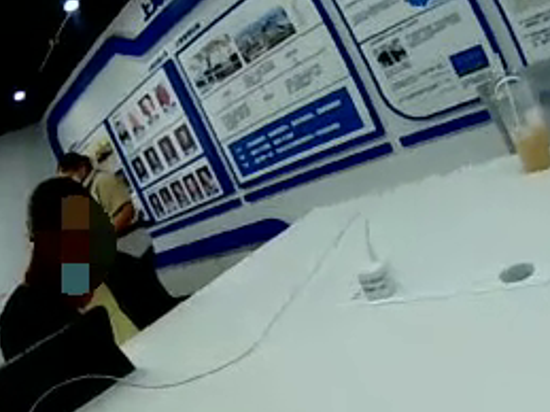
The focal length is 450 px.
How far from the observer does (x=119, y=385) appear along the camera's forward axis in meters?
0.598

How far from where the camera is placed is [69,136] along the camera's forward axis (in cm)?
433.6

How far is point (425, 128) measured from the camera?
2.203 meters

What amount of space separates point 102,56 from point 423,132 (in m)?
2.710

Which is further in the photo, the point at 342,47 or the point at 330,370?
the point at 342,47

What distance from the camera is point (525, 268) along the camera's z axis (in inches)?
16.57

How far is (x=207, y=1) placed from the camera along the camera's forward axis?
265.0 centimetres

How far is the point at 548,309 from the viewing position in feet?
1.092

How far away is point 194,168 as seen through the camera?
132.39 inches

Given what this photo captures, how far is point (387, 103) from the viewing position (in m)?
2.269

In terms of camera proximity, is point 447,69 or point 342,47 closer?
point 447,69

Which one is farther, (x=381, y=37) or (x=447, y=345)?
(x=381, y=37)

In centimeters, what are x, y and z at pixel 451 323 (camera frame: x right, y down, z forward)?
(17.1, 10.9, 39.4)

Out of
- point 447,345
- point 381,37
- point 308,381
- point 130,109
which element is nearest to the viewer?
point 447,345

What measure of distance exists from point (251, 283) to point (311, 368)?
421 millimetres

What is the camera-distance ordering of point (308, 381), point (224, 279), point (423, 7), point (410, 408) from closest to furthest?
1. point (410, 408)
2. point (308, 381)
3. point (224, 279)
4. point (423, 7)

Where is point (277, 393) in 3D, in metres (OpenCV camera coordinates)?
(0.004, 0.183, 0.409)

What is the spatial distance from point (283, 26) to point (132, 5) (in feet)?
4.456

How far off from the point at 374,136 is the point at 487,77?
2.373ft

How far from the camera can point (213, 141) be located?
3.130 m

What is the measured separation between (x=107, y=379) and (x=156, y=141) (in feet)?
10.048

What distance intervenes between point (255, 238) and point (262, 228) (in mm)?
130

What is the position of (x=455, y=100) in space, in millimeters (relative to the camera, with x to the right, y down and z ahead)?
(891, -531, 2043)
